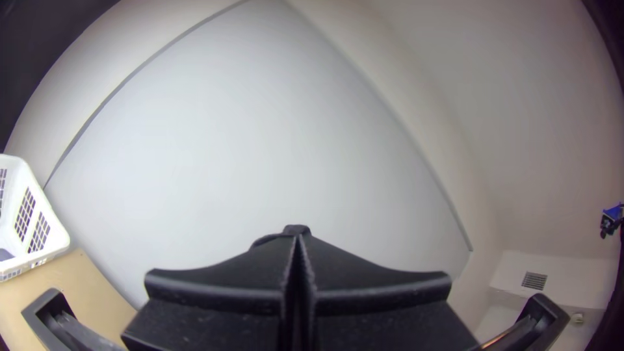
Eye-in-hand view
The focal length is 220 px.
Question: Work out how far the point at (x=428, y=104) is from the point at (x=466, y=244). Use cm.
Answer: 86.7 cm

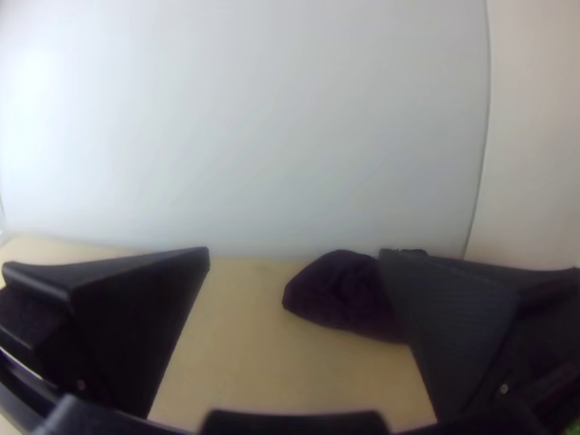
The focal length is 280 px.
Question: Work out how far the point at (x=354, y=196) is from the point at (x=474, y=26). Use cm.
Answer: 58.3 cm

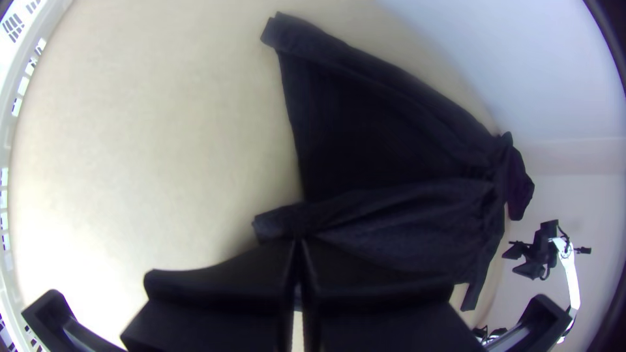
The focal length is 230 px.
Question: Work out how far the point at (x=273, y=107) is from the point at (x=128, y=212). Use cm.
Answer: 12.9 cm

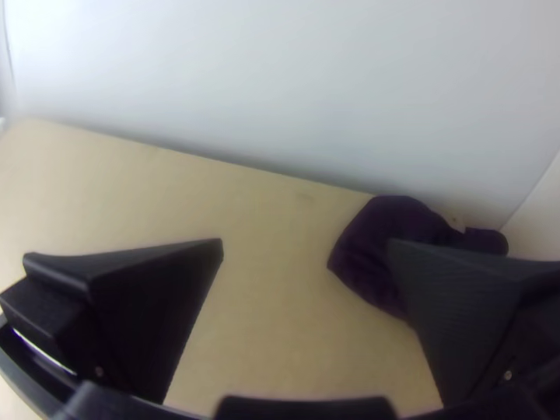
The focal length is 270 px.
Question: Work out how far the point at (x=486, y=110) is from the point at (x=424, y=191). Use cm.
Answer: 24.8 cm

